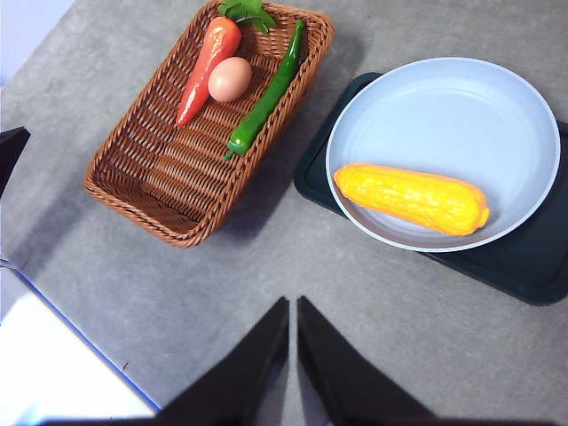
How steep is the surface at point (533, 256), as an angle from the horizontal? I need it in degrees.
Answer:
about 1°
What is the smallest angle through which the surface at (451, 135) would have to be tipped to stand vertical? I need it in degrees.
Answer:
about 87°
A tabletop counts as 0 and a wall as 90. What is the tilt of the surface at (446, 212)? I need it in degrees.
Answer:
about 32°
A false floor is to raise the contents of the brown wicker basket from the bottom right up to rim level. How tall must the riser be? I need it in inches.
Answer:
about 2 in
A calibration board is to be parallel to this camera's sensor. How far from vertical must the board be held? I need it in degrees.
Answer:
about 60°
